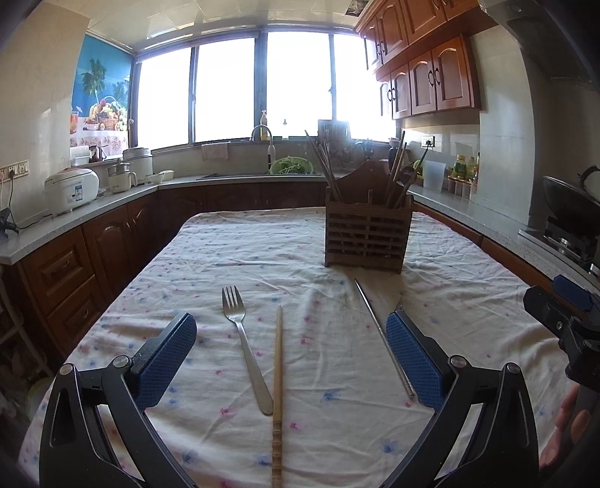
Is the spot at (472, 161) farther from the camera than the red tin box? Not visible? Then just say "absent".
absent

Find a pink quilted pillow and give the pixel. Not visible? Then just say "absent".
absent

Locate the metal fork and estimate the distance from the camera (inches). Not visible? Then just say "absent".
(244, 338), 9.5 in

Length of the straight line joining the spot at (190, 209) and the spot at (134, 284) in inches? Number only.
45.5

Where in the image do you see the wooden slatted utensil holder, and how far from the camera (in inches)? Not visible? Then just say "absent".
(368, 235), 14.5 in

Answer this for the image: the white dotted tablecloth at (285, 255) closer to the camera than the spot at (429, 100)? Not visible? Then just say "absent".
Yep

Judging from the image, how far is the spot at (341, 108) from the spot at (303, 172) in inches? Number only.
35.5

